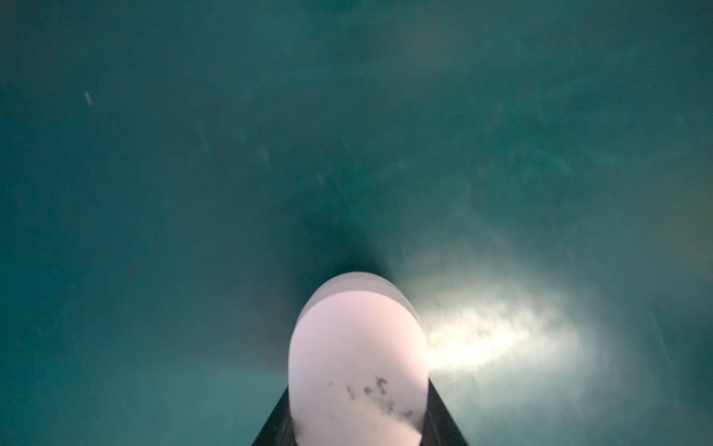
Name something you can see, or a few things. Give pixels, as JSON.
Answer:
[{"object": "whitish oval plastic charging case", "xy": [358, 348]}]

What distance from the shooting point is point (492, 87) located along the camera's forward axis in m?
0.078

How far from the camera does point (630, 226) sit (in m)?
0.088

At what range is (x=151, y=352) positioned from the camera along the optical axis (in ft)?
0.345

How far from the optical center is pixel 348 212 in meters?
0.089

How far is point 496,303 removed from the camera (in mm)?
97

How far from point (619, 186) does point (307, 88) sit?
4.29 inches

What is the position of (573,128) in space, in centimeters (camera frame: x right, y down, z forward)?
(7.2, -3.6, 8.1)

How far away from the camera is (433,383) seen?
10.6 cm

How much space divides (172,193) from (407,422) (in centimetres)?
10.4

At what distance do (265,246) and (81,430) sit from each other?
0.126 meters

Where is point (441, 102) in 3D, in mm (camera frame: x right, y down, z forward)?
(29, -43, 80)

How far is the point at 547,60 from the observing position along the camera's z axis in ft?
0.250

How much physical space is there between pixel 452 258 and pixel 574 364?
0.225ft

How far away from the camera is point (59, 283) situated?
3.84 inches
